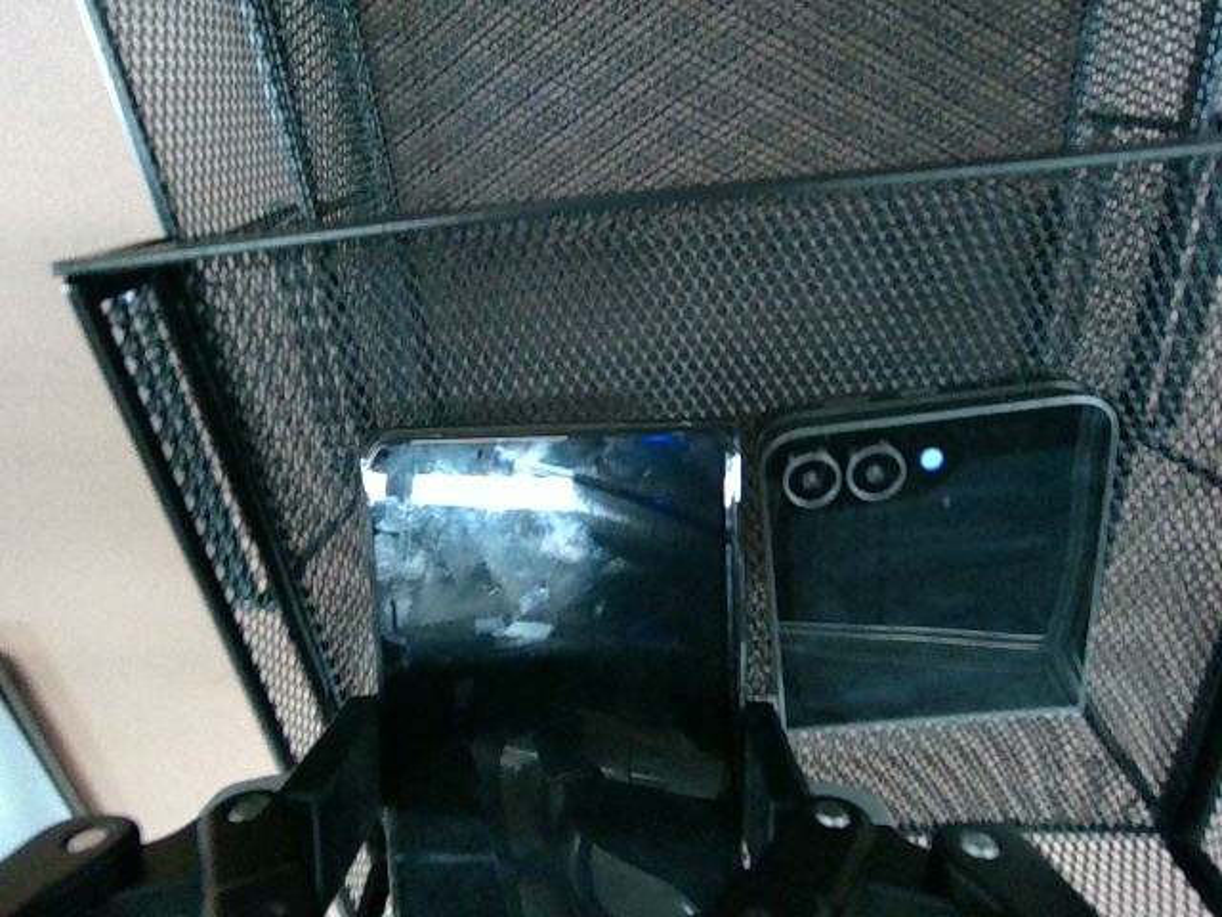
Operator: Of two statements, 'the small squarish black phone at (936, 562) is left of the centre' and 'the small squarish black phone at (936, 562) is right of the centre', which is true, the first or the second? Answer in JSON.
Robot: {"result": "the second"}
Operator: If the long glossy black phone at (554, 574) and the small squarish black phone at (936, 562) got mixed up and traded places, where would the long glossy black phone at (554, 574) sit relative to the small squarish black phone at (936, 562) afterward, right or left? Answer in JSON.
Robot: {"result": "right"}
